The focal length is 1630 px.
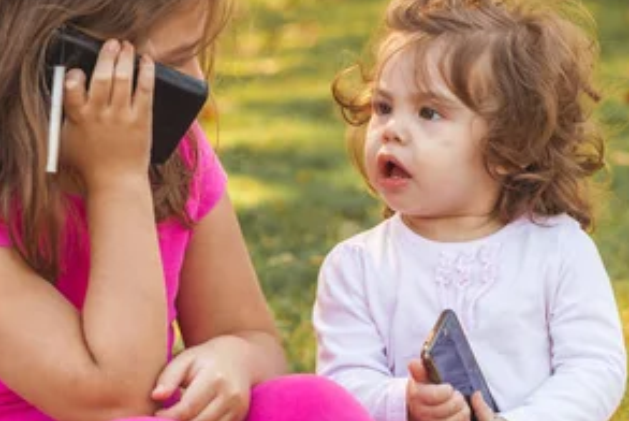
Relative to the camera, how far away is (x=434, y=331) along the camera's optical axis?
225 cm

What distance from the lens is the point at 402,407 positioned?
2.35 metres

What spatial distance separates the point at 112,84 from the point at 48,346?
14.1 inches

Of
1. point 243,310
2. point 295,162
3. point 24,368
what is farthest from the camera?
point 295,162

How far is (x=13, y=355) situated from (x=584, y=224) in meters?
0.98

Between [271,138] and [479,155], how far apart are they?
308cm

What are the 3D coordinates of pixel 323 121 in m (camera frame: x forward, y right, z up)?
(5.81, 0.03, 0.32)

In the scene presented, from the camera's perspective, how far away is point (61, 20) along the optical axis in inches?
84.9

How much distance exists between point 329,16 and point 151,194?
5.52m

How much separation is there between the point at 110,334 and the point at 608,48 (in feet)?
15.9

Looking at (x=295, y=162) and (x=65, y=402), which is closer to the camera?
(x=65, y=402)

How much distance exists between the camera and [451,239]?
2538 millimetres

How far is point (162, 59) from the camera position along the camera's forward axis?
2256 mm

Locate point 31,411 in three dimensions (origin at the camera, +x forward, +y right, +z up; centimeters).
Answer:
(225, -39, -28)

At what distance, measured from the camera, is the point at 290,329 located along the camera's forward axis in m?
3.59

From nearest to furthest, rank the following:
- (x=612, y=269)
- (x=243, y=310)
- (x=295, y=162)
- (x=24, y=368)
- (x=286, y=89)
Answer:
(x=24, y=368) < (x=243, y=310) < (x=612, y=269) < (x=295, y=162) < (x=286, y=89)

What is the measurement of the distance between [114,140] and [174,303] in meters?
0.41

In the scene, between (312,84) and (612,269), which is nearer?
(612,269)

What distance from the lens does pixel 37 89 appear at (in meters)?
2.16

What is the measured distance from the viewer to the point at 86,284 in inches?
89.3

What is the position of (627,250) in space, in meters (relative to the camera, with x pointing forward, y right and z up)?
(4.09, 0.79, -0.10)

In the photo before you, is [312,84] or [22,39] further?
[312,84]

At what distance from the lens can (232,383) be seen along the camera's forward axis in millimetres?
2201
